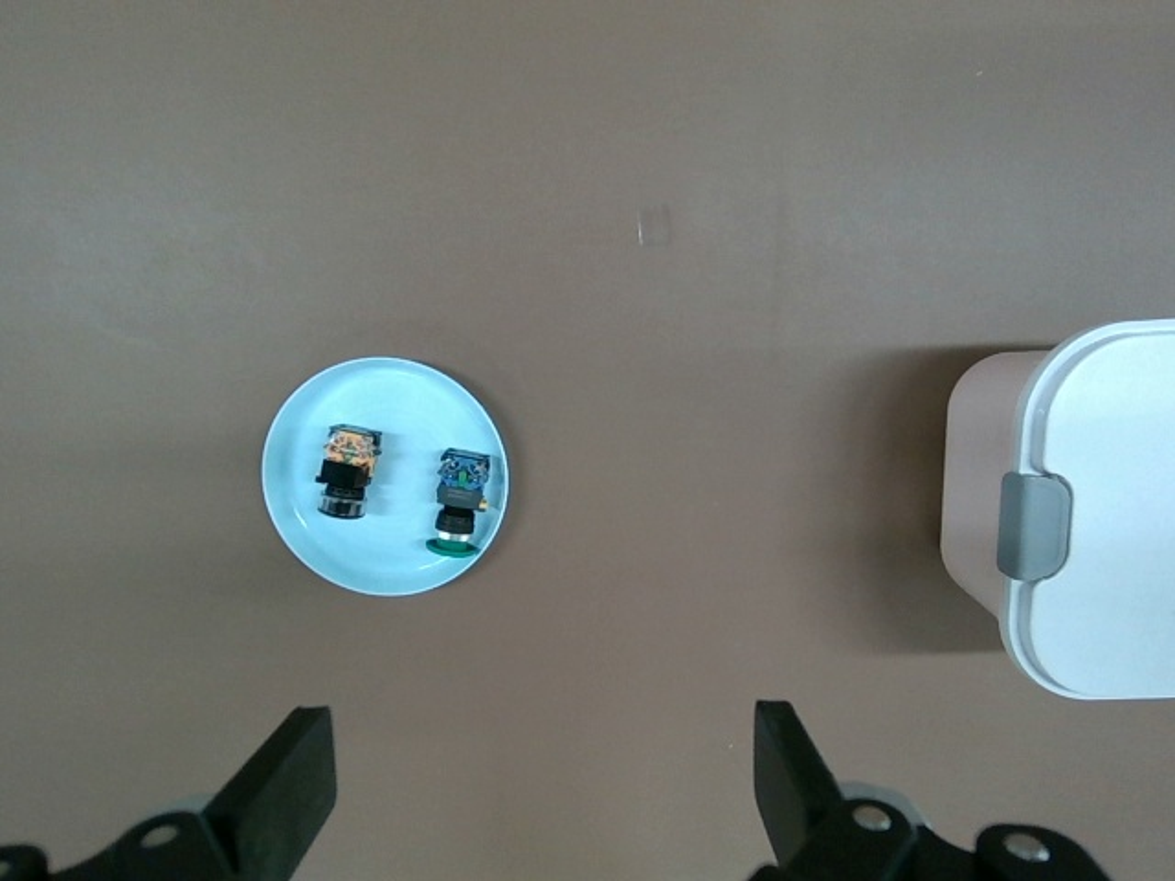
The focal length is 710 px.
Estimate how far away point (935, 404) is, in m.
0.560
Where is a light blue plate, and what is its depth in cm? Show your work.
Position in the image: (377, 555)
Edges: (385, 358), (385, 595)
Size in pixels = 595 - 358 = 237 px
Actual size ~ 18.3 cm
Distance = focal length * actual size / size in pixels = 710 * 18.3 / 237 = 54.8 cm
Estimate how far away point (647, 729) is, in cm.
59.8
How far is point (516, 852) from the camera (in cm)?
61.3
